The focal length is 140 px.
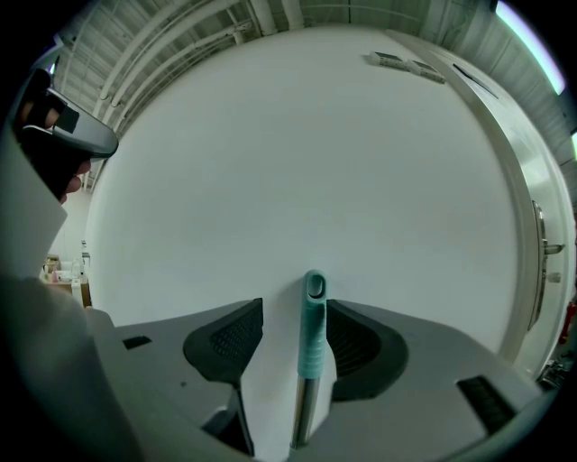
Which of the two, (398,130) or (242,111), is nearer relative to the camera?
(398,130)

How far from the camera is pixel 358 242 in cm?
12.3

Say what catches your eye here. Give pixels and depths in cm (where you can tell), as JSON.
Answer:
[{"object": "wall", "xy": [297, 162], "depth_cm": 14.7}, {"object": "mop handle", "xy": [312, 329]}]

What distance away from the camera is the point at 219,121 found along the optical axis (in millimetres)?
195

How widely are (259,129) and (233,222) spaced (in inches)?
5.47

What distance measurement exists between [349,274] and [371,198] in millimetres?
80

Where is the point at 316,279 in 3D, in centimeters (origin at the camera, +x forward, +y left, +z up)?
(12.0, -2.5, -4.5)

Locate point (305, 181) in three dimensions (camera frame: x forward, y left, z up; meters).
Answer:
(0.141, -0.016, 0.053)

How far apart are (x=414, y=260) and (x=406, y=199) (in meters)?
0.063

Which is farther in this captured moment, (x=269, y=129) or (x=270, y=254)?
(x=269, y=129)

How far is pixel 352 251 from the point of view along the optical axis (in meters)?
0.123

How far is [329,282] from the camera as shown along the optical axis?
121 millimetres

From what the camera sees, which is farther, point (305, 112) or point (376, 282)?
point (305, 112)

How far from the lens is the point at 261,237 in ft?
0.468

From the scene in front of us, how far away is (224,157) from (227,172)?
3.0 cm

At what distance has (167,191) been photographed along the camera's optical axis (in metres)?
0.193

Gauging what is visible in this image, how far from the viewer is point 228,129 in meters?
0.183

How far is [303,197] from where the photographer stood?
139mm
